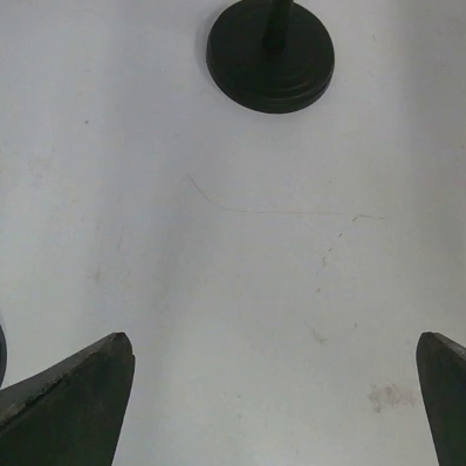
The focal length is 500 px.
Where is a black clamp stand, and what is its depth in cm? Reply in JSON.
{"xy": [272, 55], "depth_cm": 43.1}
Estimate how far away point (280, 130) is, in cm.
42.9
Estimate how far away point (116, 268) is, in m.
0.38
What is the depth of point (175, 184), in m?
0.40
